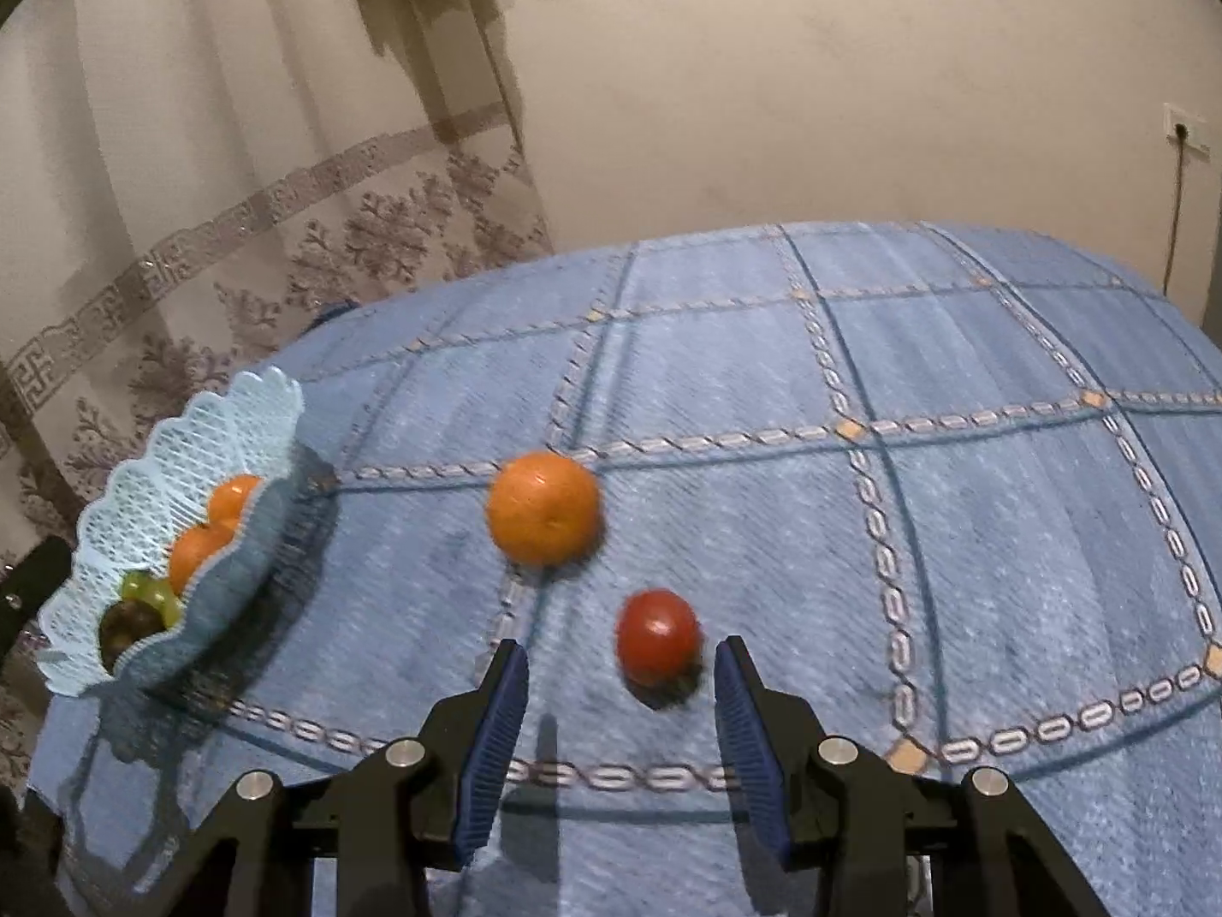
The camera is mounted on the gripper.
Operator: Which is the wider of the two in real life, the red tomato seen at (656, 630) or the oval orange fruit seen at (542, 498)?
Robot: the oval orange fruit
Operator: To move the oval orange fruit seen at (542, 498) onto the spot where the red tomato seen at (656, 630) is, which way and how far in camera left/right, up/down and forward/back?
Robot: right 0.034 metres, down 0.035 metres, back 0.032 metres
